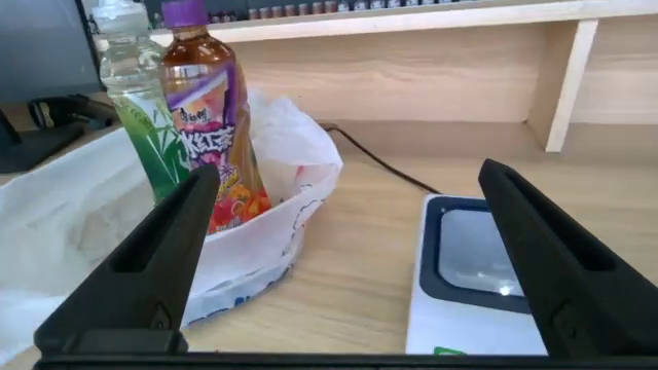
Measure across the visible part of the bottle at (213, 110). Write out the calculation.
Physical span ~ 5.9 cm
Edge pixels: (174, 122), (247, 100)
Span in pixels = sqrt((247 - 174)**2 + (122 - 100)**2) = 76 px
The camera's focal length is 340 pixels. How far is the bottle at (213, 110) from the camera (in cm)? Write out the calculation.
Distance from the camera = focal length * physical span / span in pixels = 340 * 5.9 / 76 = 26.4 cm
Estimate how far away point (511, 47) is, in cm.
47.8
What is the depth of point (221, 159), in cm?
27.8
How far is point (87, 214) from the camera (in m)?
0.376
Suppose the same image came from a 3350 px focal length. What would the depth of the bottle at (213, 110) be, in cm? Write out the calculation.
Distance from the camera = focal length * physical span / span in pixels = 3350 * 5.9 / 76 = 260.1 cm
